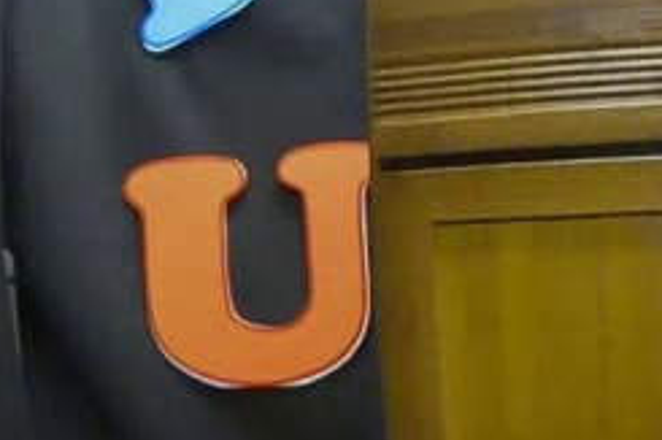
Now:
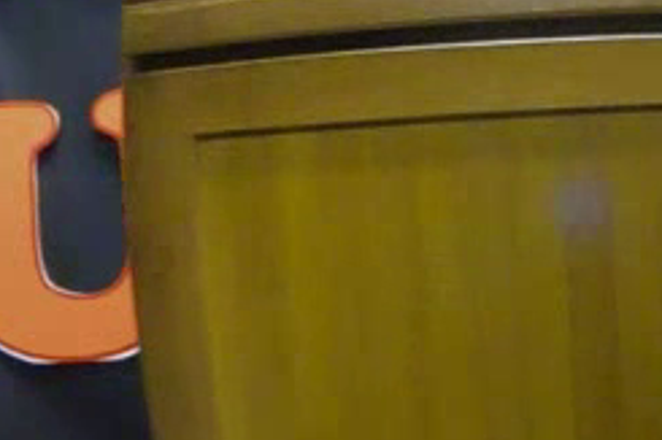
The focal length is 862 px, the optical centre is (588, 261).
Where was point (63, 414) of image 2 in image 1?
[245, 432]
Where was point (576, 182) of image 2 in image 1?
out of view
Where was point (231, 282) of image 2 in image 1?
[460, 333]
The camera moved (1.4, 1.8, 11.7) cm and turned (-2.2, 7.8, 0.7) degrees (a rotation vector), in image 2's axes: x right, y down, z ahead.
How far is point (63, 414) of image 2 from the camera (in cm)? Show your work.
Match in image 1: (245, 432)
Lens distortion: too large to triangulate
Depth by eye ≈ 71.5 cm
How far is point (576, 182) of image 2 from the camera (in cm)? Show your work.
Match in image 1: out of view, so can't triangulate
Depth by eye ≈ 33.1 cm
